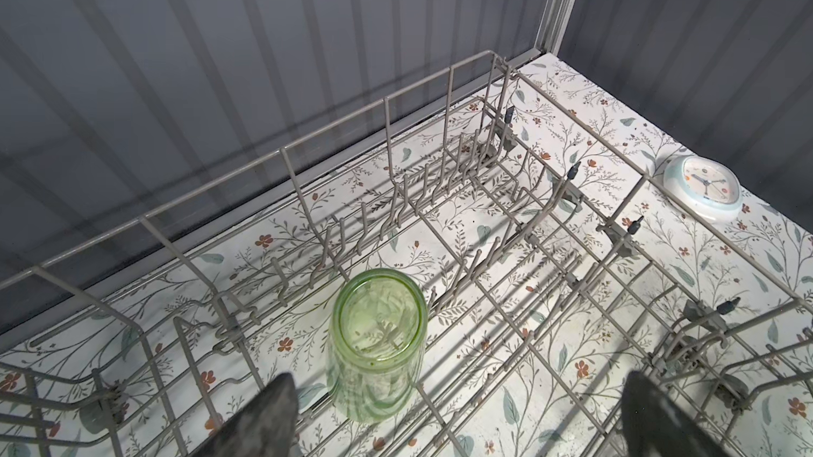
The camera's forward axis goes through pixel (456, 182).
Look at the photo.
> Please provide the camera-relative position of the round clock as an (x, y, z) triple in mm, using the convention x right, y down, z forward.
(356, -5, 532)
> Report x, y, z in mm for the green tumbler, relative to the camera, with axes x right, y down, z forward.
(-49, 76, 229)
